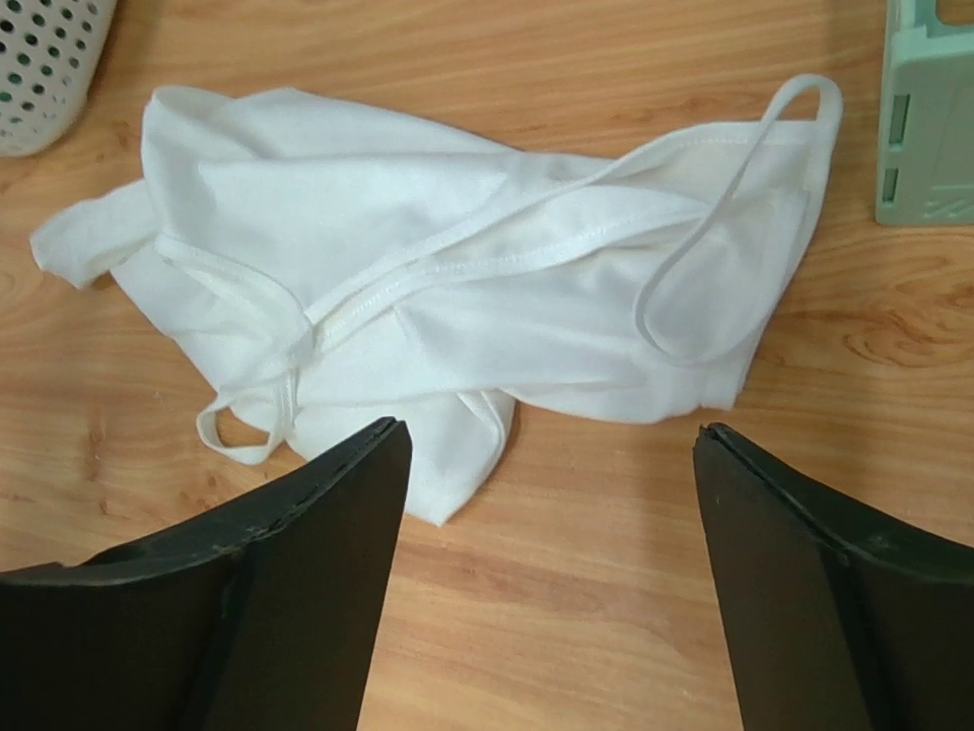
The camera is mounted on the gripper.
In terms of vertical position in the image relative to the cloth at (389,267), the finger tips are further down.
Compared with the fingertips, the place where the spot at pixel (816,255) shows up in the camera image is higher.
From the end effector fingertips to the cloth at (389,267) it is 4.7 in.
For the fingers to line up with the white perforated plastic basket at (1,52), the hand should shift 11.3 in to the left.
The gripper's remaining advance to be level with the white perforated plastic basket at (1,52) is 10.2 in.
